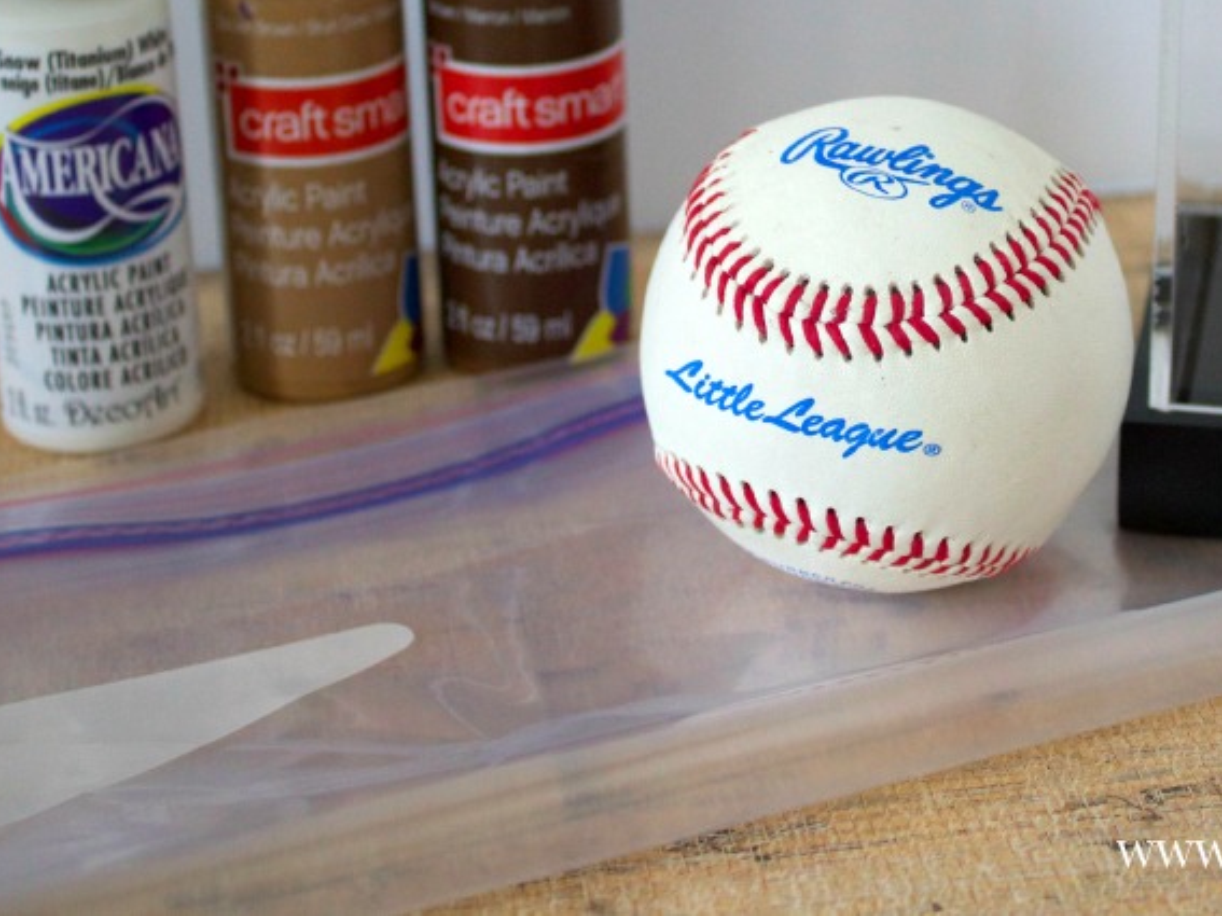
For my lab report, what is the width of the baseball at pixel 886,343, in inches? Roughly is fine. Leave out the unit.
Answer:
3
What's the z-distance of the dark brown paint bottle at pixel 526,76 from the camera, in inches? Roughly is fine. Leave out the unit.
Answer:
23
